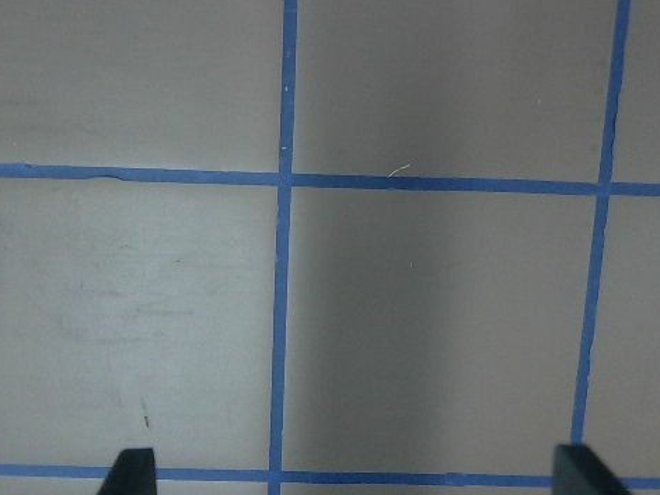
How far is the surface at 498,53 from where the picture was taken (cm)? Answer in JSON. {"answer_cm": 47.4}
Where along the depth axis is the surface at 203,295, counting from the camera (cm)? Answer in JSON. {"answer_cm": 49.6}
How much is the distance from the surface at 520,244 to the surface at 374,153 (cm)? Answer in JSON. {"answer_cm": 13.2}
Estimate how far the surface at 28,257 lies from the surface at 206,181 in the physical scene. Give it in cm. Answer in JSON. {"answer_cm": 14.8}
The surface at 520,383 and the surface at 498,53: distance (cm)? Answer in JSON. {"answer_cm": 25.5}
